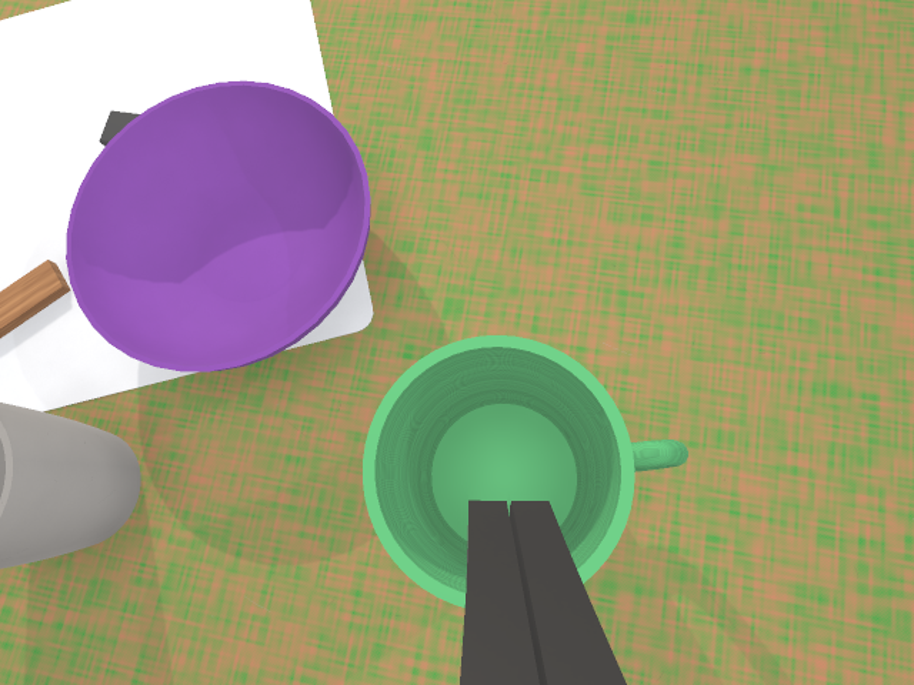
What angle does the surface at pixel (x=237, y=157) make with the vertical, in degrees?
54
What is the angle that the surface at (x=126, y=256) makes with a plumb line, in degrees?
43
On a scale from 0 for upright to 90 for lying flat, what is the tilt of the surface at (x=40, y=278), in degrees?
90
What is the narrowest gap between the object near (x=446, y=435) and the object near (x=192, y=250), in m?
0.07
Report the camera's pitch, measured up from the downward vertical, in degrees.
16
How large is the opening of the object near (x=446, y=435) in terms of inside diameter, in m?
0.09
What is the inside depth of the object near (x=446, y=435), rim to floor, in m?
0.11
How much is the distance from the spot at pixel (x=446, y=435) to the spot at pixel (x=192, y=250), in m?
0.19
